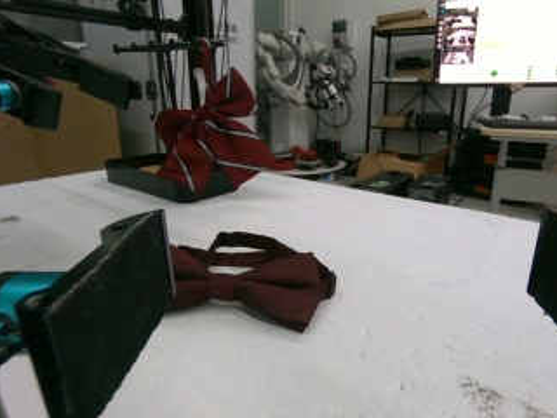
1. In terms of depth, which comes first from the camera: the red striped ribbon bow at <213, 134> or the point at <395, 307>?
In the depth comparison of the red striped ribbon bow at <213, 134> and the point at <395, 307>, the closer one is the point at <395, 307>.
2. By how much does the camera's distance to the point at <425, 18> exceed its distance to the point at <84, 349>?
The front-to-back separation from the point at <84, 349> back to the point at <425, 18> is 2.538 m.
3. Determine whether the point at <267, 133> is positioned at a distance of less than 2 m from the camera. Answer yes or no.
No
